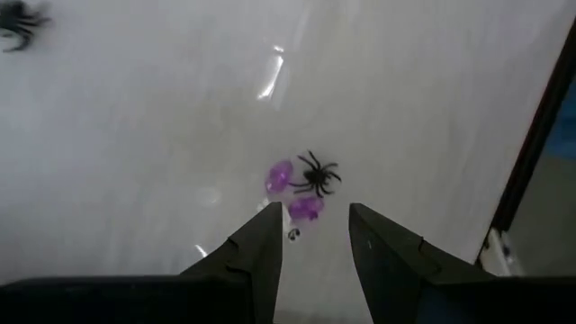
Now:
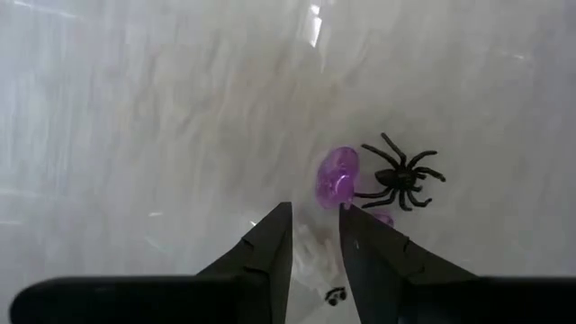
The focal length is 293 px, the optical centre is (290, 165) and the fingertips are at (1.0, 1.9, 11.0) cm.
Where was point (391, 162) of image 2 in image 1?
[312, 167]
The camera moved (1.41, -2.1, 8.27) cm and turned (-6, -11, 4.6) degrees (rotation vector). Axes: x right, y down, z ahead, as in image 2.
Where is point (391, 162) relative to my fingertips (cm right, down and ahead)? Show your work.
In image 1: (312, 167)
Lens distortion: small
Corrected for the turn = (312, 167) rotated by (6, 11, -4.6) degrees = (369, 132)
Disparity in y = 132 - 162 = -30 px
Pixels from centre = 132 - 165 = -33 px
Depth = (focal length * move down - pixels from centre * move ahead) / disparity = (293 * (-2.1) - (-33) * 8.27) / (-30) = (-615.3 - (-272.91)) / (-30) = -342.39 / (-30) = 11.4 cm
Right of the camera = (x - centre x) * depth / focal length = (391 - 290) * 11.4 / 293 = 3.9 cm
Down from the camera = (y - centre y) * depth / focal length = (162 - 165) * 11.4 / 293 = -0.1 cm
From the fingertips = (right, down, depth) - fingertips = (3.9, -0.1, 11.4) - (1.0, 1.9, 11.0) = (2.9, -2.0, 0.4) cm
Between the fingers? maybe
